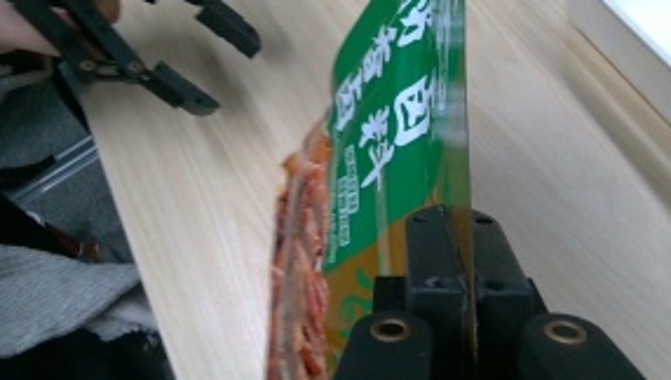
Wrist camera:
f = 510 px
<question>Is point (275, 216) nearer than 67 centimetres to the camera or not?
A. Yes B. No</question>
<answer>A. Yes</answer>
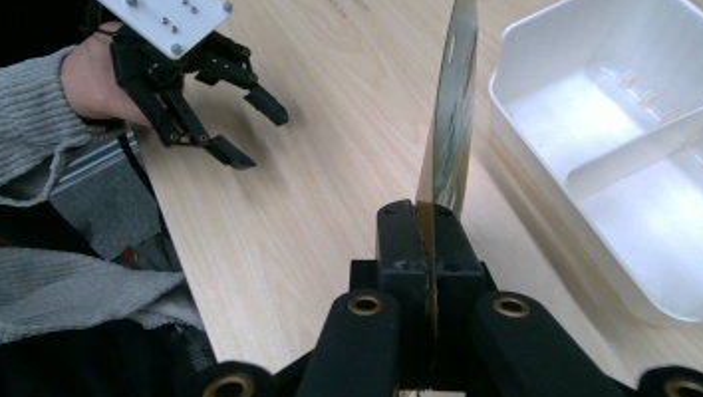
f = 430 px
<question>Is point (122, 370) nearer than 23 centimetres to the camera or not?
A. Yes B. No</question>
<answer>B. No</answer>
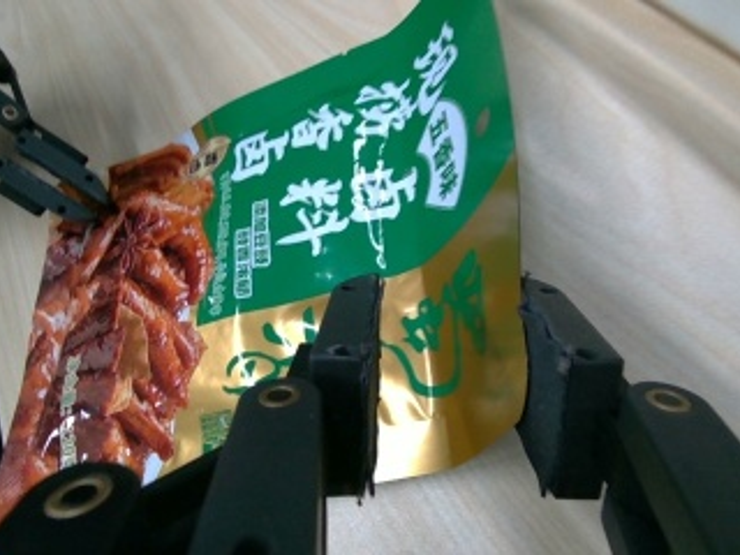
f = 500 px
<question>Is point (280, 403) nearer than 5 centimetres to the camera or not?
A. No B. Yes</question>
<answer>A. No</answer>
